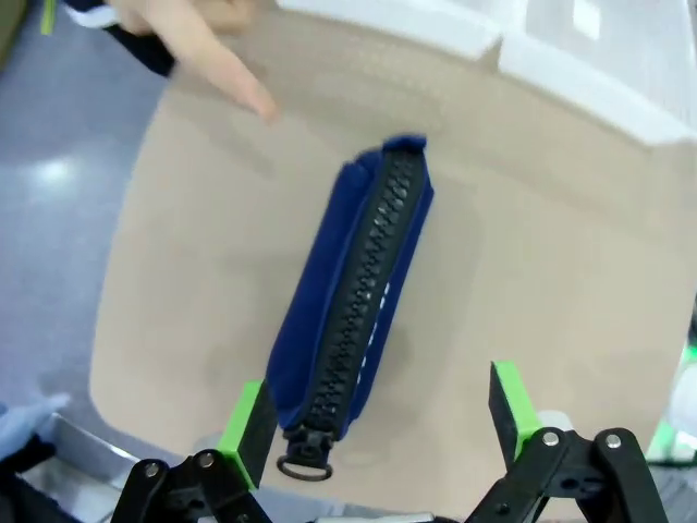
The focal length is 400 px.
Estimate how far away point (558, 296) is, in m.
0.32
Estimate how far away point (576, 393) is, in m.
0.32
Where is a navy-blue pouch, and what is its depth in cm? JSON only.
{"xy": [332, 335], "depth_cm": 22.3}
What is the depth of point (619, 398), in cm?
32.6
